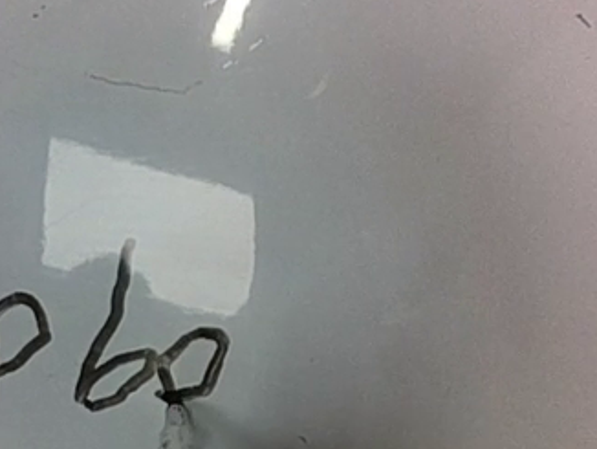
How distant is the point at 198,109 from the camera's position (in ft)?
0.439

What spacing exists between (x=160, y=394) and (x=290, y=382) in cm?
3.0

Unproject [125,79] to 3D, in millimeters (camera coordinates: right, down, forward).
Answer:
(-37, -32, 133)

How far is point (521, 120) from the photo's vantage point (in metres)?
0.135

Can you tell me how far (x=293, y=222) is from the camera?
13.5cm

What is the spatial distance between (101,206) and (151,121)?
0.071 feet

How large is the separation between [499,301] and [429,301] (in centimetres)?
1.6

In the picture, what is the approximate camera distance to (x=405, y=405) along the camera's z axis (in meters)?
0.138

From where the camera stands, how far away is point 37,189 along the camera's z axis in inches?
5.28

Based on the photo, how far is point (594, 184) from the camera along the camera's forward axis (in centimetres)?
13.6

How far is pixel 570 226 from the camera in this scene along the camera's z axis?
0.447ft

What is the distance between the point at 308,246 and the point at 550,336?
0.197 feet

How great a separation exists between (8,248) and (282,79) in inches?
2.88

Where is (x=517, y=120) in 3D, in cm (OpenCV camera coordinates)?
(4.9, -2.3, 13.4)

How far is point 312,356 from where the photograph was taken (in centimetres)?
13.7

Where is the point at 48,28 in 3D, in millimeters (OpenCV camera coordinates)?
(-55, -46, 132)

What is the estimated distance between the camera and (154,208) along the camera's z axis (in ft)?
0.442

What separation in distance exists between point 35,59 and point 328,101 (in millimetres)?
66
